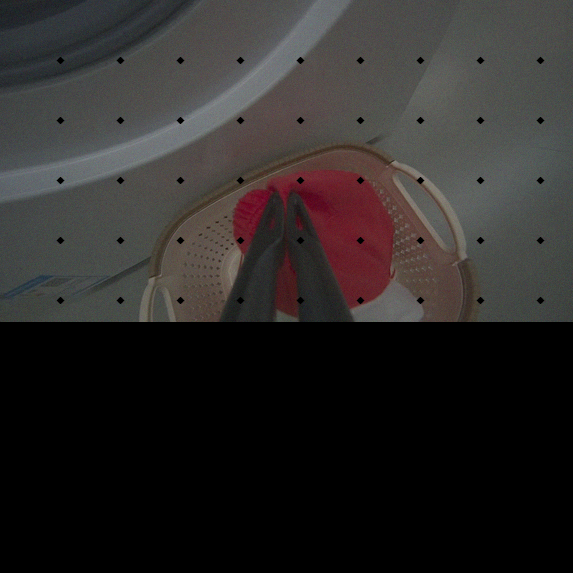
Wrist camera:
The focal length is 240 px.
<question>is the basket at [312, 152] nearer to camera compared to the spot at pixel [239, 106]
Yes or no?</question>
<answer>No</answer>
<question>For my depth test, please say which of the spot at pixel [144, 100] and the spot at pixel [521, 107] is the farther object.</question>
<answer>The spot at pixel [521, 107]</answer>
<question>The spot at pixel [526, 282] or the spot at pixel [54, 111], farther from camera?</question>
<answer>The spot at pixel [526, 282]</answer>
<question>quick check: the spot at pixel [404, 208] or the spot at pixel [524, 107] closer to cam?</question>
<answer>The spot at pixel [404, 208]</answer>
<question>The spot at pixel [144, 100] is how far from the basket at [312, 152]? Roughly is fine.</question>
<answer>17 cm</answer>
